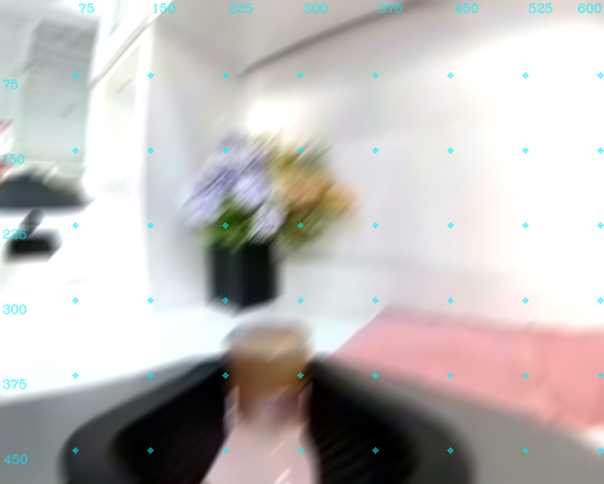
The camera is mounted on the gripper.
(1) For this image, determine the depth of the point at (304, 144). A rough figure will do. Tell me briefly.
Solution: Estimated at 560 mm.
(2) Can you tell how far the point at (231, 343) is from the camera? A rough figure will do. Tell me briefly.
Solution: Somewhere near 96 mm.
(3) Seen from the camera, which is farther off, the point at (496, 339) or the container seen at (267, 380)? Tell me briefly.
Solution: The point at (496, 339) sits farther back.
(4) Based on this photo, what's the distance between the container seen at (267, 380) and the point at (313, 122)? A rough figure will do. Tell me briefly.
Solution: The distance is about 540 mm.
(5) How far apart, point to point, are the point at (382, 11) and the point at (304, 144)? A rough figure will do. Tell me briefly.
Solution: Approximately 311 mm.
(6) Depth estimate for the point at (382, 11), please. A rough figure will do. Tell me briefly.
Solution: I'd estimate 434 mm.
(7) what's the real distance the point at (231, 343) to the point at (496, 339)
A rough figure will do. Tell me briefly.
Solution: I get 369 mm.
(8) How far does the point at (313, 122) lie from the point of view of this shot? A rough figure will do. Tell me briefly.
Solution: 543 mm, roughly.
